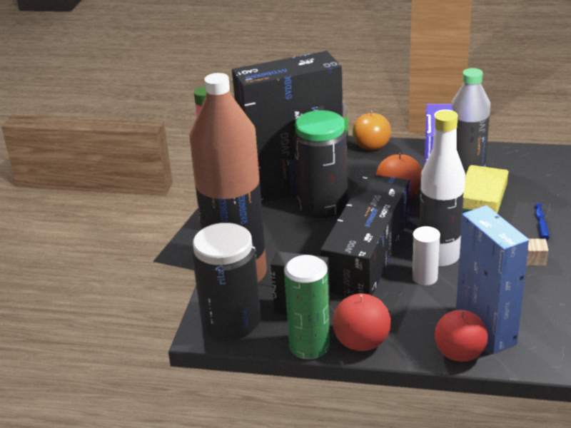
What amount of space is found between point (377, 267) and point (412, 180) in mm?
214

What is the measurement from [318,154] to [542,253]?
1.169 feet

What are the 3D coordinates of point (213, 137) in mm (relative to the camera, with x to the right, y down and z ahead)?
(-93, -99, 1189)

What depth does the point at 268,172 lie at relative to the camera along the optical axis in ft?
4.84

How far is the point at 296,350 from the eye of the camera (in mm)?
1188

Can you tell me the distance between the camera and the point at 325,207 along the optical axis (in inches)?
56.69

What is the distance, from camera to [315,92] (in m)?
1.43

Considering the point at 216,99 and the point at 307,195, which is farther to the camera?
the point at 307,195

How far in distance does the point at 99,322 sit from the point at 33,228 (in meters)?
0.52

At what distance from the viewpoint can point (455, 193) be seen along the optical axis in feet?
4.18

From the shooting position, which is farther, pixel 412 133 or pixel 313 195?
pixel 412 133

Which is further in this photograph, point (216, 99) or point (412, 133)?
point (412, 133)

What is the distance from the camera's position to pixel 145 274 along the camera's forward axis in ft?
8.29

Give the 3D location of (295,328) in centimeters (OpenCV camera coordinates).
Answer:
(1.2, 14.5, 116.7)

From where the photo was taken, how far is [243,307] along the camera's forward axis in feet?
3.95

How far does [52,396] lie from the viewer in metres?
2.16

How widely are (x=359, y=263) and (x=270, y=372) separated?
0.19 metres
